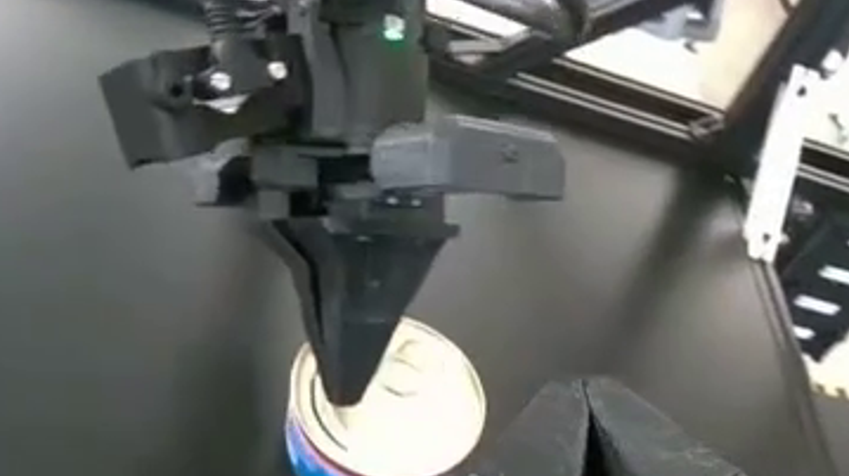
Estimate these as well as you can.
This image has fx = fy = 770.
Alignment to the gold-lidded can @ (x=374, y=451), two components please: lateral and vertical. left by 6.8 cm; down by 11.2 cm
Measured only along the gripper's pointing direction, how far away from the fingertips is the gold-lidded can @ (x=374, y=451)? approximately 16.7 cm
